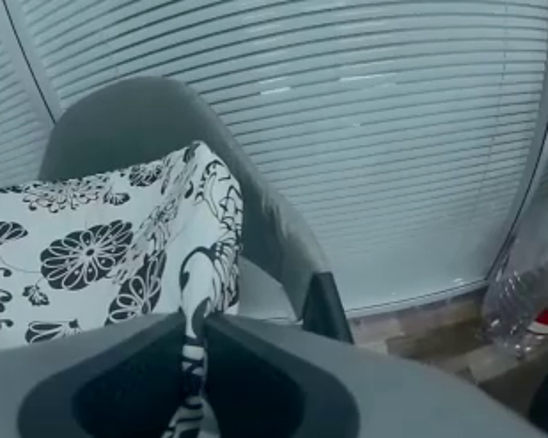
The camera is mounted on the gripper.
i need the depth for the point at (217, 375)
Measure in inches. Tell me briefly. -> I'd say 3.8 in.
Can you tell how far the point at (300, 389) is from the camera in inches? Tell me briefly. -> Around 2.5 in.
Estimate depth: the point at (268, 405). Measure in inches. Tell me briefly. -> Somewhere near 2.9 in.
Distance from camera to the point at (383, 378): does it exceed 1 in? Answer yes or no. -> yes
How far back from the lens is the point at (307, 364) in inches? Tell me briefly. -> Approximately 2.9 in.
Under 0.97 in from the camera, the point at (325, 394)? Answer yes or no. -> no
